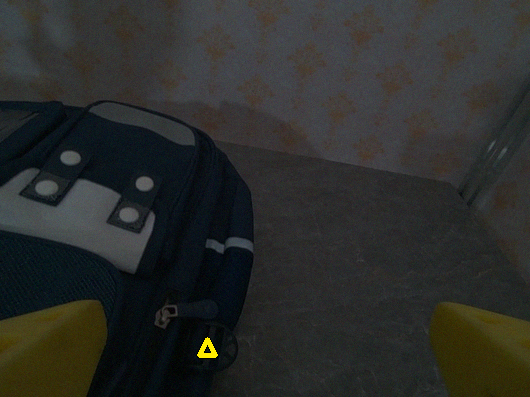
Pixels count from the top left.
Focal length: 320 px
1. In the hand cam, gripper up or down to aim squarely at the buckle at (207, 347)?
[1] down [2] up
1
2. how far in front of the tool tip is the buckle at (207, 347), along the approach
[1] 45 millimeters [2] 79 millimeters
2
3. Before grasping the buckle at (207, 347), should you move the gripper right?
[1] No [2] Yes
1
